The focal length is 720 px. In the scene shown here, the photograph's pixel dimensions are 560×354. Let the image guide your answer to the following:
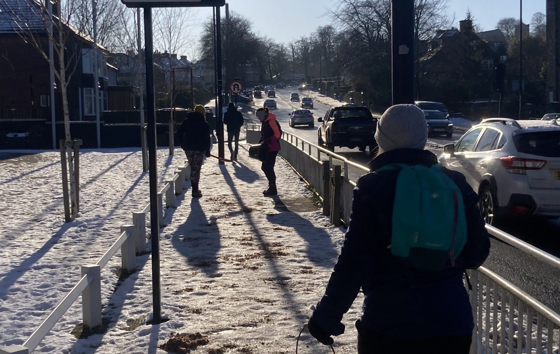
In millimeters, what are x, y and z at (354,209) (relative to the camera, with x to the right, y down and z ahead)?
(283, 126, 2744)

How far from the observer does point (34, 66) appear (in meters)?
43.1

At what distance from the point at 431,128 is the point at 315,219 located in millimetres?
27414

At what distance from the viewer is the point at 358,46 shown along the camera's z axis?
69.0 m

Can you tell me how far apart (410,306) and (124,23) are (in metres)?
27.9

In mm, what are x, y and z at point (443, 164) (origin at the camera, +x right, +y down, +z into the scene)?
(2759, -213, 12157)

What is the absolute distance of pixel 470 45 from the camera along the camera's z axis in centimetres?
7527

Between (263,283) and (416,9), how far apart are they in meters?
64.2

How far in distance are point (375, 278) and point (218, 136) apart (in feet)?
67.6

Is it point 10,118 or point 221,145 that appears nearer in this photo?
point 221,145

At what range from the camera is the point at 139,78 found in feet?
96.7

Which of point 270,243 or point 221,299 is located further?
point 270,243

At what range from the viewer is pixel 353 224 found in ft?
8.91

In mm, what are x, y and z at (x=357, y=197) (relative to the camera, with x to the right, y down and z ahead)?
(293, 76, 2722)

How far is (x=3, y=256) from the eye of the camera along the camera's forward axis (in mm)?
8290

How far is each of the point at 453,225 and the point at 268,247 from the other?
6427mm

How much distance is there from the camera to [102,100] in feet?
186

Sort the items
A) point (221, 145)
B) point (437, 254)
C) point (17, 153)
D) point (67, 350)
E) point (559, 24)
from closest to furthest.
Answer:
point (437, 254)
point (67, 350)
point (221, 145)
point (17, 153)
point (559, 24)

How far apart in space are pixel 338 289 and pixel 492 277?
1873 millimetres

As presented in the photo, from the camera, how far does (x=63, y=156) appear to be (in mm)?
10513

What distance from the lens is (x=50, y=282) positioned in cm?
705

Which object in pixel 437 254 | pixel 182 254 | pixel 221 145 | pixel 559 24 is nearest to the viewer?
pixel 437 254
